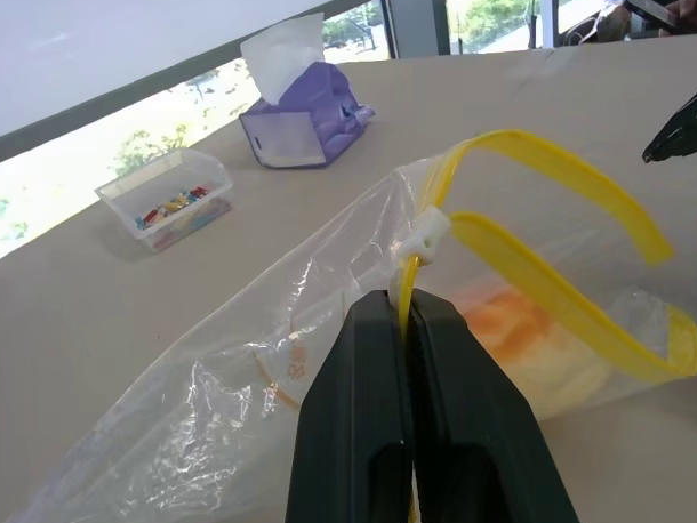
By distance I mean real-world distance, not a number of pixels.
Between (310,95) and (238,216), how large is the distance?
0.438 ft

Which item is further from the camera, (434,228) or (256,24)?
(256,24)

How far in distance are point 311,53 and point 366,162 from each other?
0.14m

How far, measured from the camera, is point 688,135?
158 mm

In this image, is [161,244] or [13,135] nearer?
[161,244]

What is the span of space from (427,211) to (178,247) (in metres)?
0.34

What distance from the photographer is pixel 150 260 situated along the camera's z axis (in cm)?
38.3

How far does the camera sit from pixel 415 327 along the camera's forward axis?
0.08 meters

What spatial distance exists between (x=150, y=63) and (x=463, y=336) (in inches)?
30.68

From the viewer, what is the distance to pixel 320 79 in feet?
1.46

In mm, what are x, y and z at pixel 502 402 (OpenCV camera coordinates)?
(22, 21, 65)

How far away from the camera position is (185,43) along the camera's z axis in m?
0.74

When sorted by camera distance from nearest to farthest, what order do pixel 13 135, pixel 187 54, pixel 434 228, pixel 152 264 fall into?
pixel 434 228 < pixel 152 264 < pixel 13 135 < pixel 187 54

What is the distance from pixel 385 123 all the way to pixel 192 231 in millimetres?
234

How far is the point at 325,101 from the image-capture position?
0.43m

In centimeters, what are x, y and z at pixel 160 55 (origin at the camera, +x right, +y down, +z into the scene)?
(-29.7, -32.7, 71.3)

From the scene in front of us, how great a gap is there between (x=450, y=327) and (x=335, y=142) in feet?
1.27

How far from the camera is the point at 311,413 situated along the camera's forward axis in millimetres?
67

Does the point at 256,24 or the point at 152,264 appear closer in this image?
the point at 152,264

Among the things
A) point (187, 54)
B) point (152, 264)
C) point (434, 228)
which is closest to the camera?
point (434, 228)

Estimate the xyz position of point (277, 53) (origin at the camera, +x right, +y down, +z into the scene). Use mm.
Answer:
(-68, -199, 430)

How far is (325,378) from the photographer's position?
0.236 feet

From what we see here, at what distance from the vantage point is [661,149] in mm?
165
